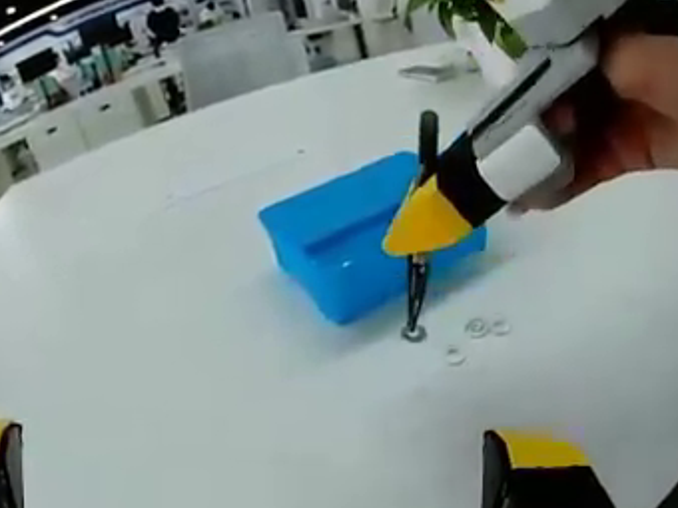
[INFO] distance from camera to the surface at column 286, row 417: 25.2 cm.
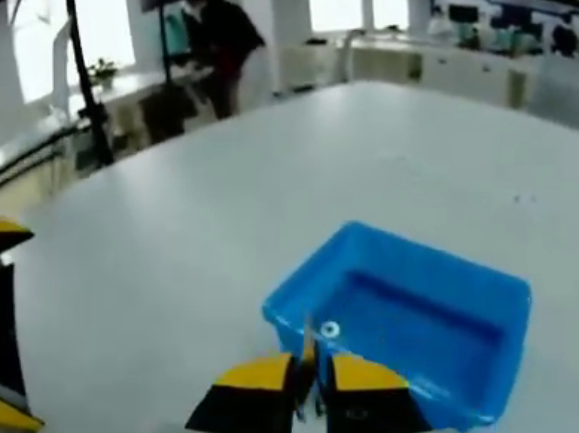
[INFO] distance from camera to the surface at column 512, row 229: 32.0 cm.
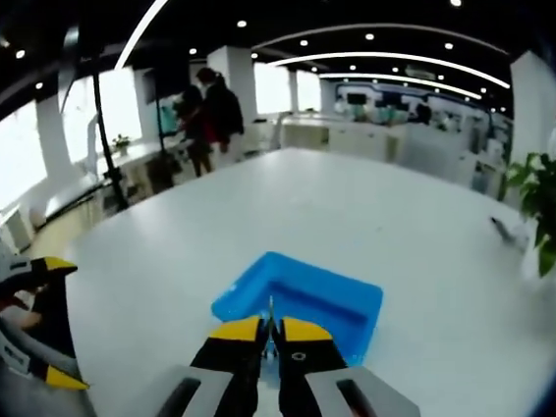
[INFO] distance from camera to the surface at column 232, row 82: 319.4 cm.
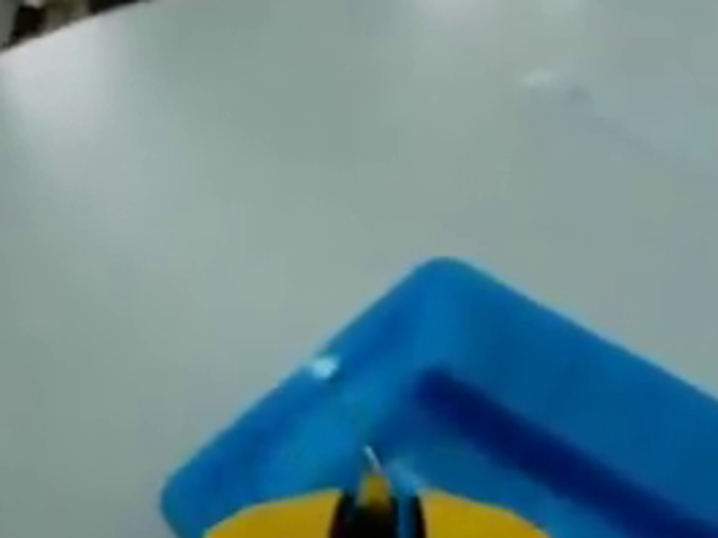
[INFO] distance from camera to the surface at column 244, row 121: 38.3 cm.
